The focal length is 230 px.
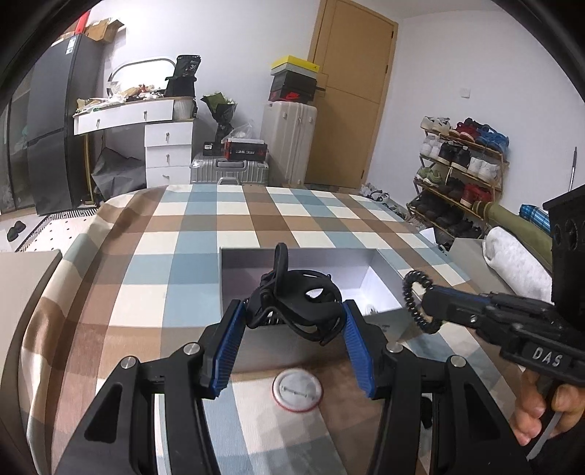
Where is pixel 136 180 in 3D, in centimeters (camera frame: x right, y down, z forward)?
(-112.5, -50.1, 128.7)

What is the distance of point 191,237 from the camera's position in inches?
12.89

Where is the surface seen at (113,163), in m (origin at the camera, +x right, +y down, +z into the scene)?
(-1.430, -0.684, 1.271)

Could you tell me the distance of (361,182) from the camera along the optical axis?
7.735ft

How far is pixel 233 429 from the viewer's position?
4.89 inches

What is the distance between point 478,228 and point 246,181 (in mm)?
1586

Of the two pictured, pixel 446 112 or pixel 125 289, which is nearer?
pixel 125 289

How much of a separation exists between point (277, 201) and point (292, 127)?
111.1 centimetres

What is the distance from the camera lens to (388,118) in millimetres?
1903

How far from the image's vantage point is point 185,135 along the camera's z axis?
121.2cm

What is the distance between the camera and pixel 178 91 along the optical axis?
106.5 centimetres

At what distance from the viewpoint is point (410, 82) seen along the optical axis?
1.514 m

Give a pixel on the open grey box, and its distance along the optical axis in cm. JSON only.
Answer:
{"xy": [380, 270], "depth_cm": 25.4}

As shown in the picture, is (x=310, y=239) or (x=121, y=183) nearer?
(x=310, y=239)

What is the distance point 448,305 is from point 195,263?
0.281m

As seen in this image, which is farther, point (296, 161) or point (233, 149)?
point (296, 161)

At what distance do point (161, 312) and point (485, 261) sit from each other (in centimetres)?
56.4

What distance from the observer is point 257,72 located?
141.7cm
